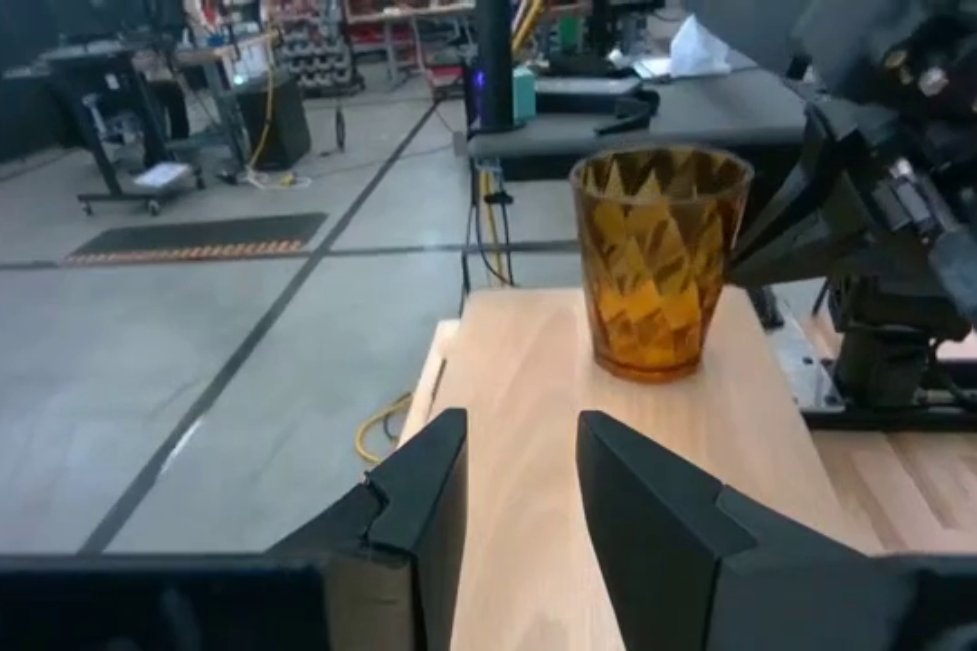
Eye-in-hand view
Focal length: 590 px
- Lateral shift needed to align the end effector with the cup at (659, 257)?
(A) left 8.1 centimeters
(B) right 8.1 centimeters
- B
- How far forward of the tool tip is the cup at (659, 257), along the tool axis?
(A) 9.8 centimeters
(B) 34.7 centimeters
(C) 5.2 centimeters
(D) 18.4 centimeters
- D
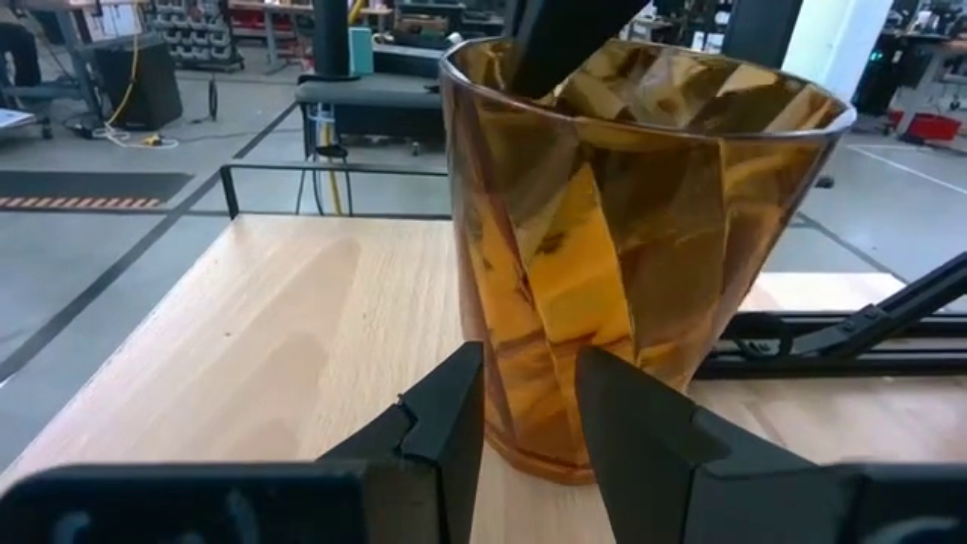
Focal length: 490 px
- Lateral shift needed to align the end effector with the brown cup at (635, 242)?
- Right 1.9 centimeters.
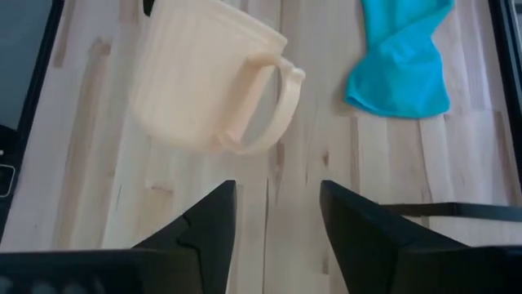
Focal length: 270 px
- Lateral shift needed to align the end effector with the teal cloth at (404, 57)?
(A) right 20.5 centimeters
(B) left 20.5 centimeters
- A
